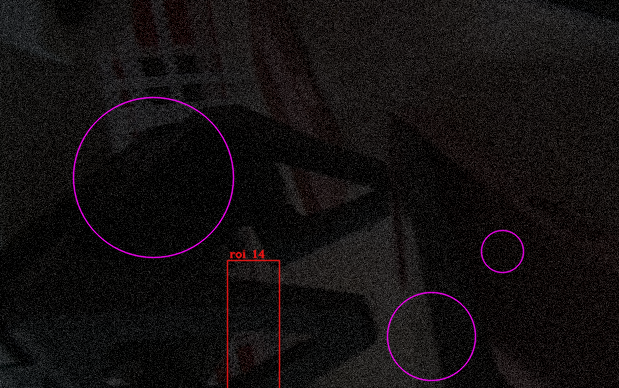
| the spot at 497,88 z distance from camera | 5 inches |
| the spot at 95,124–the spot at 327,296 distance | 4 inches |
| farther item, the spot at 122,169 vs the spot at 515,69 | the spot at 122,169 |
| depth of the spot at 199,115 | 9 inches |
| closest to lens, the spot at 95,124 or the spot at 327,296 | the spot at 327,296 |
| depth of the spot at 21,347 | 6 inches |
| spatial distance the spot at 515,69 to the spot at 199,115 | 5 inches |
